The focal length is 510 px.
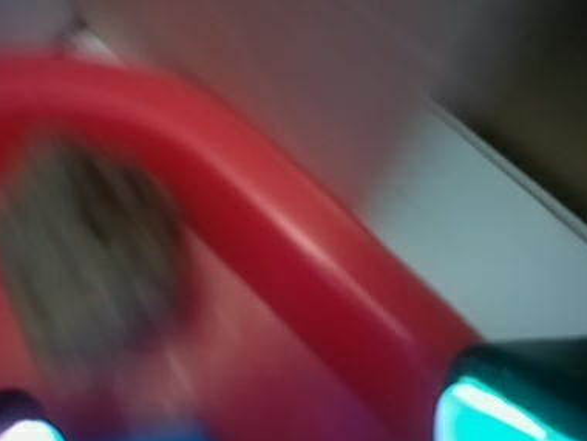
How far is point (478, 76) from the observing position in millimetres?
105

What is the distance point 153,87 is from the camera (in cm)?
8.7

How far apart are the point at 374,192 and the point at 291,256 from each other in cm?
1.8

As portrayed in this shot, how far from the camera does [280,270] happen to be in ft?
0.279

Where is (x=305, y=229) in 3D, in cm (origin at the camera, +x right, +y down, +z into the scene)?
(0.2, 0.1, 8.0)

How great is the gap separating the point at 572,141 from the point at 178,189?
0.248ft

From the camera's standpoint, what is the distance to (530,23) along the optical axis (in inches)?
3.52

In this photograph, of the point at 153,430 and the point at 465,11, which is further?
the point at 153,430

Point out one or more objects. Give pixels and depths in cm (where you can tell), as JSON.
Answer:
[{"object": "red tray", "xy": [254, 188], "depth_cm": 8.2}, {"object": "rock", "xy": [82, 251]}]

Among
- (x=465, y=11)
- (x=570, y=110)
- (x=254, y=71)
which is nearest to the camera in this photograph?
(x=465, y=11)

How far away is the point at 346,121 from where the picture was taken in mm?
64

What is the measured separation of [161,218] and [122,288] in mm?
14

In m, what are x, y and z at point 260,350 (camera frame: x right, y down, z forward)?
(-0.006, 0.023, 0.090)

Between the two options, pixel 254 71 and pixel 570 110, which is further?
pixel 570 110

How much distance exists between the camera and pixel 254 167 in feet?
0.271

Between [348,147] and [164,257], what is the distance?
3.9 centimetres

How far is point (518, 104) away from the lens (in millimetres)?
103

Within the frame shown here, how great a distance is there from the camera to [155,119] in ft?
0.280
